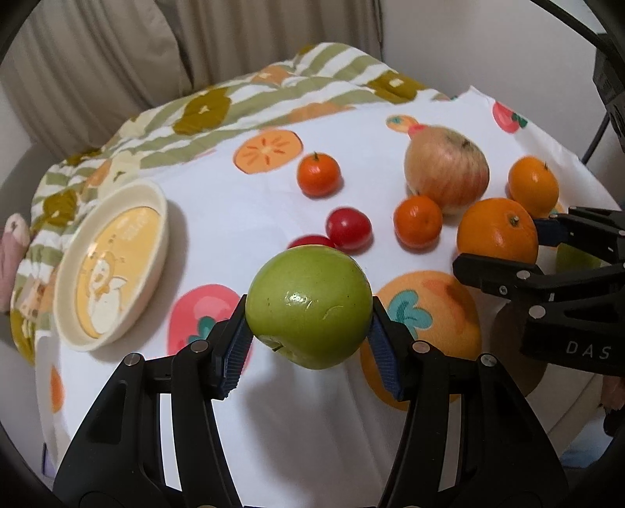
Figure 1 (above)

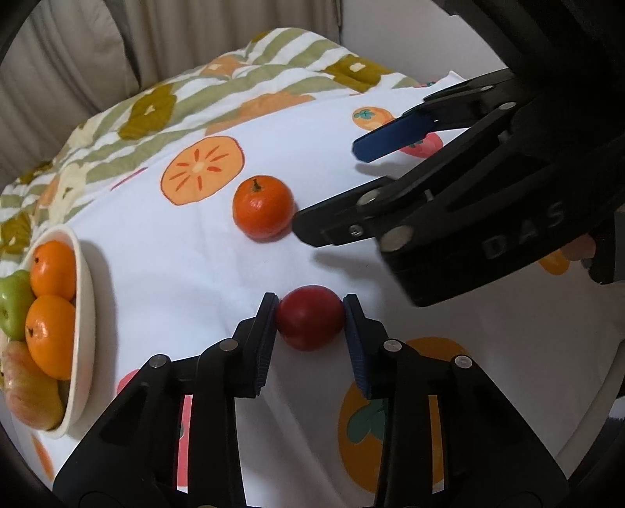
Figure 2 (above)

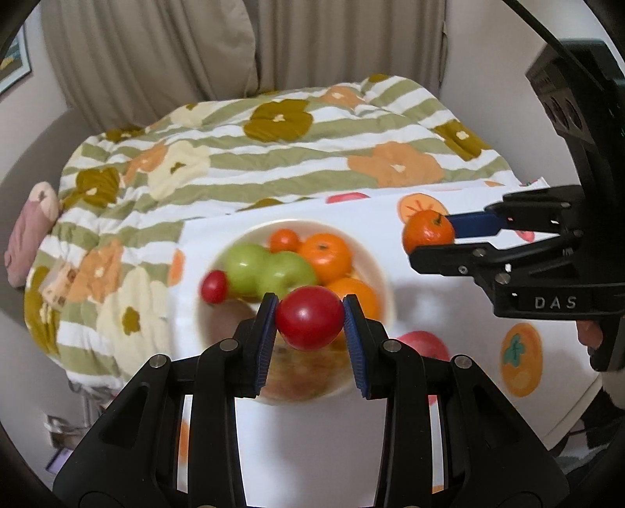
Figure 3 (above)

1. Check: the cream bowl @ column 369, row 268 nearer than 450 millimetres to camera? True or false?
true
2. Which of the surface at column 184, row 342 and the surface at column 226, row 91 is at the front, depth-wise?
the surface at column 184, row 342
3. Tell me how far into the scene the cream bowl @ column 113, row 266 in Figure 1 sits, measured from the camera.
approximately 195 millimetres
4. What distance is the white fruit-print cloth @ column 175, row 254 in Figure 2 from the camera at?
approximately 148 millimetres
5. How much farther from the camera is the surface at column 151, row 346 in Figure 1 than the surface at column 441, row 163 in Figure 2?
87 millimetres
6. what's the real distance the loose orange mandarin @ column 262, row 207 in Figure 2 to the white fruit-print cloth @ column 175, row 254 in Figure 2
approximately 74 millimetres
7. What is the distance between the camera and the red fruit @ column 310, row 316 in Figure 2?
approximately 101 millimetres
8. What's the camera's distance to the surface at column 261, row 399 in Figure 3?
approximately 165 millimetres
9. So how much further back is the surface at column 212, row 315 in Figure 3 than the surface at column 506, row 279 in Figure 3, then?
approximately 133 millimetres
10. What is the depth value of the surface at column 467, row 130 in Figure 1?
approximately 244 millimetres
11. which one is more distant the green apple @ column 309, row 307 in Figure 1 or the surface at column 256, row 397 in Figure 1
the surface at column 256, row 397 in Figure 1
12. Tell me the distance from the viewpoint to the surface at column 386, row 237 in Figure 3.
approximately 293 millimetres
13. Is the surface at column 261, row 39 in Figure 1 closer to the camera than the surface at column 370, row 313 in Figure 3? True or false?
false
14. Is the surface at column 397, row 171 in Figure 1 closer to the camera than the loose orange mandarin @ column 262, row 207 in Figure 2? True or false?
false
